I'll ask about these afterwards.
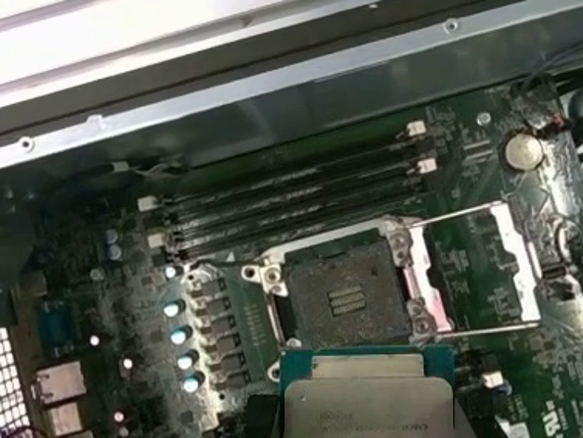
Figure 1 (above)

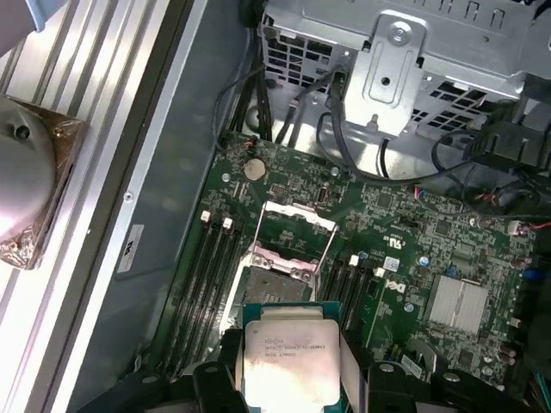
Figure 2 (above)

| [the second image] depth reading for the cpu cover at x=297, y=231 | 314 millimeters |
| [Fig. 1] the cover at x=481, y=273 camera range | 328 millimeters |
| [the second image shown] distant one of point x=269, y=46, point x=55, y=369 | point x=269, y=46 |
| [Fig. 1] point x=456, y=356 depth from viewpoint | 324 millimeters |
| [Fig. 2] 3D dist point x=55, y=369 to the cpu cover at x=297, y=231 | 206 millimeters |
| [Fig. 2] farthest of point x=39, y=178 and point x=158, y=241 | point x=39, y=178 |
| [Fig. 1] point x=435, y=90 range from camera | 310 millimeters |
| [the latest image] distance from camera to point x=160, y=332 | 309 millimeters |
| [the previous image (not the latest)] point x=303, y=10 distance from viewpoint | 364 millimeters |
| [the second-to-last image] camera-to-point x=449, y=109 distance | 332 millimeters |
